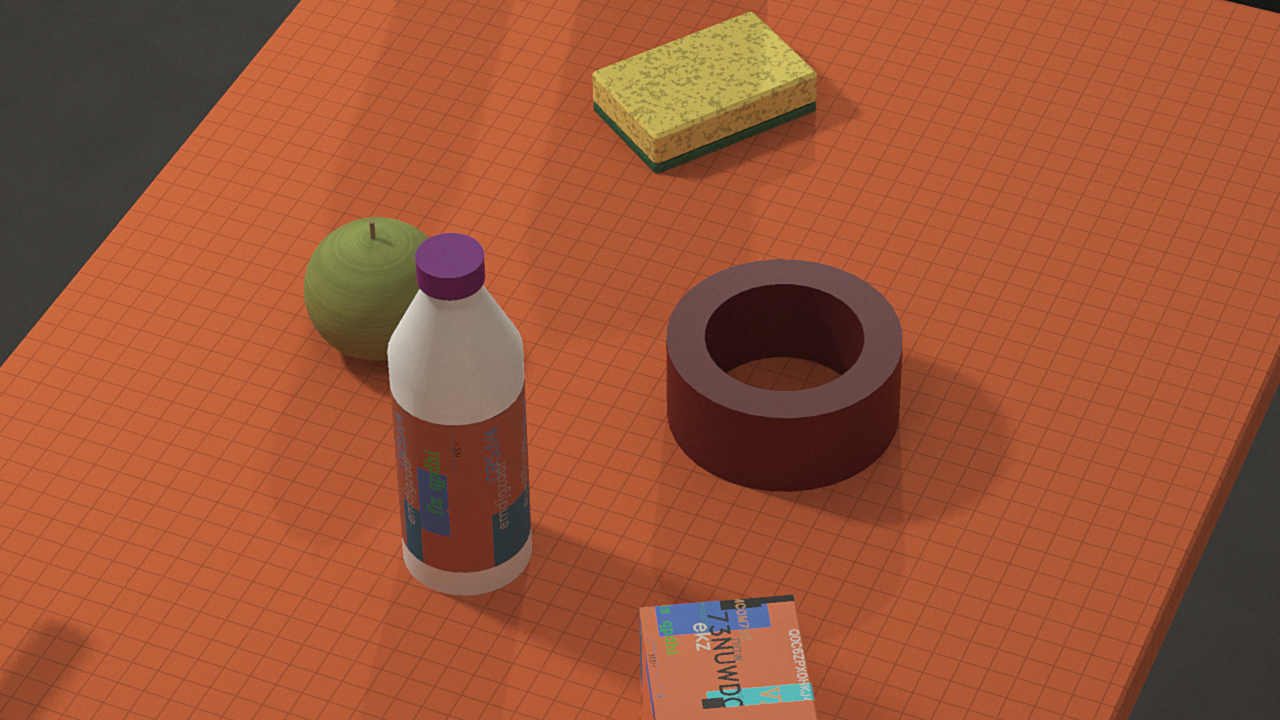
(1) How do the bottle seen at 460,426 and the point at 1056,138 compare, which is closer to the camera?
Solution: It's the bottle seen at 460,426.
(2) Let me know the depth of the sponge seen at 704,92. Give it in feet.
Solution: I'd say 6.4 ft.
(3) Give me the depth of the point at 165,586. Give it in feet.
Solution: Looks like 5.7 ft.
(4) Of the point at 1047,457 and the point at 1220,687, which has the smaller depth?
Solution: I'd say the point at 1047,457.
(5) How far back from the lens is the point at 481,673? Give it in feet.
Solution: That's 5.5 ft.
(6) distance from camera to the point at 1147,278? Give it in feet.
Solution: I'd estimate 6.2 ft.
(7) Length of the straight line joining the bottle seen at 460,426 and the sponge seen at 704,92? Give it in feet.
Solution: Somewhere around 1.2 ft.
(8) Give me the range from the camera to the point at 739,337. Give it in feet.
Solution: About 6.0 ft from the camera.
